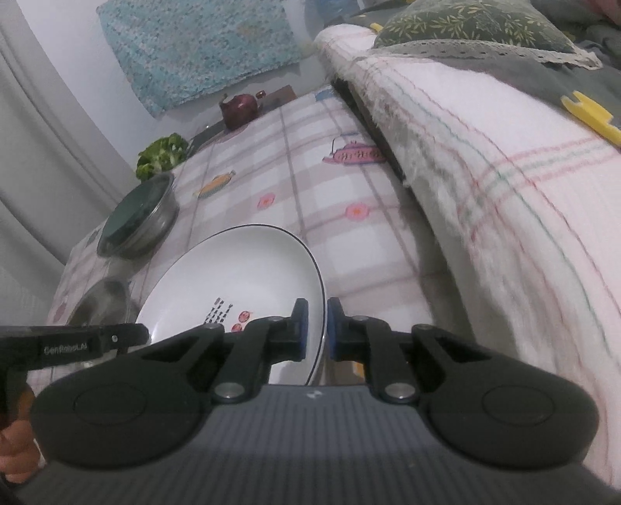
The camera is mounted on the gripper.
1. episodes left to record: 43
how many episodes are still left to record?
There are 43 episodes left to record.
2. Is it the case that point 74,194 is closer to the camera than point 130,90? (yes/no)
yes
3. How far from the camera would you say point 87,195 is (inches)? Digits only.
56.3
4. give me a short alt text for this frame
A black gripper at a white plate on a checked cloth, with metal bowls and a bed alongside.
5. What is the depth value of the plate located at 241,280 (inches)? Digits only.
7.9
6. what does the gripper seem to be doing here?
Gripping or releasing a plate
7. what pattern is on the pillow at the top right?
It has a light leafy print on dark green fabric.
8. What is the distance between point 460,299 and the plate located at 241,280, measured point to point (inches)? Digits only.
5.9
